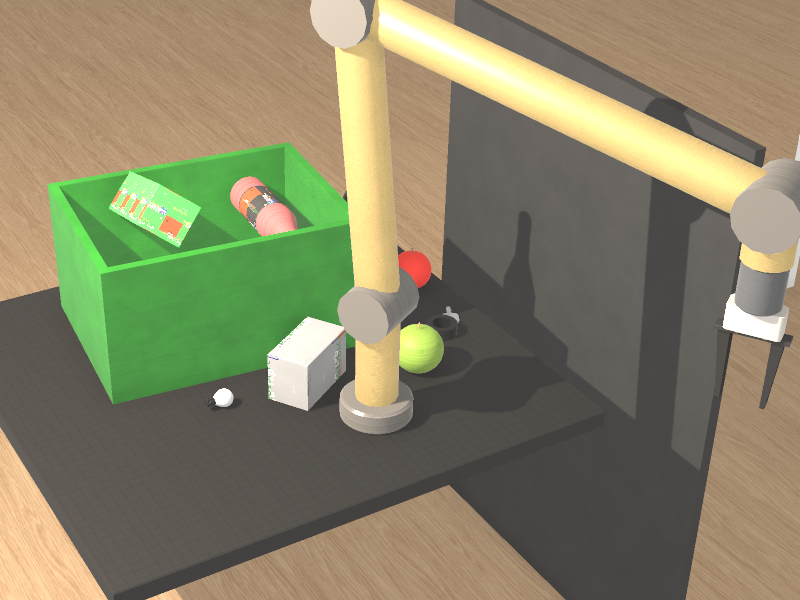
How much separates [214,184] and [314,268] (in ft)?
0.96

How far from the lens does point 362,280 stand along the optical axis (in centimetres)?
188.8

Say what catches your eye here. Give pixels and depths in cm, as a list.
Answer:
- bulb (220,398): 201.8 cm
- bottle (261,207): 218.1 cm

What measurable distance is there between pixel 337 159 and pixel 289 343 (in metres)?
2.38

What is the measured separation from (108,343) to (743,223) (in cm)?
91.4

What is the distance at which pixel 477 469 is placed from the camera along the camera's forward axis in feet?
6.42

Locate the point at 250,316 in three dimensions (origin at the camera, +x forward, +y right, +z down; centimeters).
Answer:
(206.6, -22.1, 2.4)

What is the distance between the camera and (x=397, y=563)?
2779 mm

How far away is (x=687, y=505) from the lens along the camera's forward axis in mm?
2293

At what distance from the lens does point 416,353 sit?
2080 mm

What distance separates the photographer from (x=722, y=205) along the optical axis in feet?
5.18

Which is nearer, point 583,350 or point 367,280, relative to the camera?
point 367,280

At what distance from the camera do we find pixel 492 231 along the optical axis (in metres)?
2.59

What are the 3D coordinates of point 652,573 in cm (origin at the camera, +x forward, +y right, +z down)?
(242.9, 44.0, 47.6)

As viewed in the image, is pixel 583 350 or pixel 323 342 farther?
pixel 583 350

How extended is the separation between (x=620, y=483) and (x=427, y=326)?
21.84 inches

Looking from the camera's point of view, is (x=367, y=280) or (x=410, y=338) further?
(x=410, y=338)

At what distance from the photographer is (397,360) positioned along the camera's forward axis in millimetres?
1968
